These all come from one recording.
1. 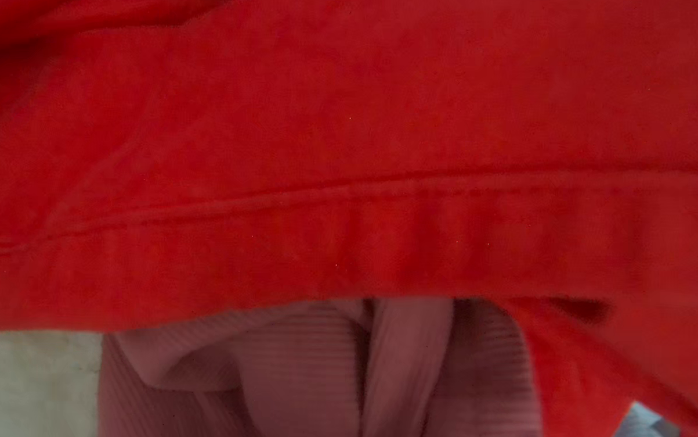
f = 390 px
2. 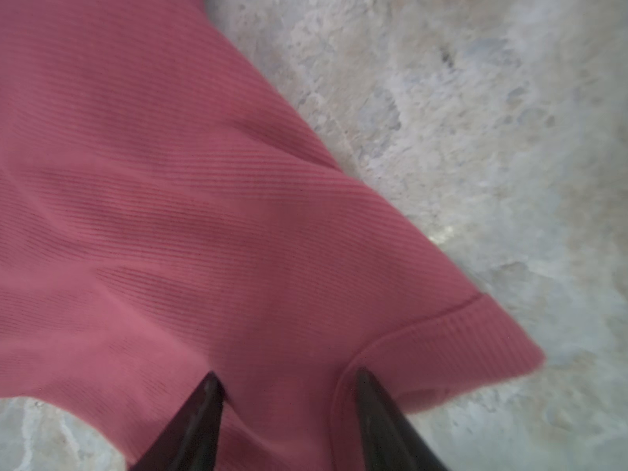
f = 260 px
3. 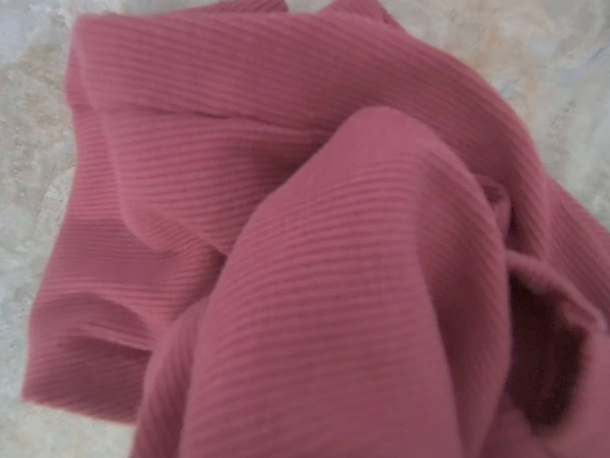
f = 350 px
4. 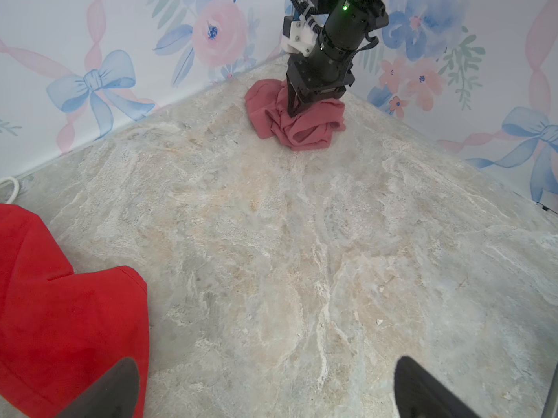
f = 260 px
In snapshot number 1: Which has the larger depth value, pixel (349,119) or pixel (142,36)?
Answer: Pixel (142,36)
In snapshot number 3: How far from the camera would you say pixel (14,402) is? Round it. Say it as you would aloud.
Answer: Fourteen centimetres
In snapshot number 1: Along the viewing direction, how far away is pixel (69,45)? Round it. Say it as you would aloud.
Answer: Eleven centimetres
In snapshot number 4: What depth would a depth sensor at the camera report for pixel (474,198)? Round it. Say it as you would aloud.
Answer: Forty-eight centimetres
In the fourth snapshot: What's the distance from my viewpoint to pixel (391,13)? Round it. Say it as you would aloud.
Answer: Fifty-six centimetres
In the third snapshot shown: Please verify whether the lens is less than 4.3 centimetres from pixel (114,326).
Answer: No
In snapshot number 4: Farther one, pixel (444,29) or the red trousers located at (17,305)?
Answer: Pixel (444,29)
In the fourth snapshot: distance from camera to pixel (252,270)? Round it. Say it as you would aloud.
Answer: Thirty-six centimetres
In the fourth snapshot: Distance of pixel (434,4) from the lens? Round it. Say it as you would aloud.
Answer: Fifty-one centimetres
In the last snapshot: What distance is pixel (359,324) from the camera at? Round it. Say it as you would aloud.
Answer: Thirty-four centimetres
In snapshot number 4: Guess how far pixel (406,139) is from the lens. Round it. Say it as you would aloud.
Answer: Fifty-five centimetres
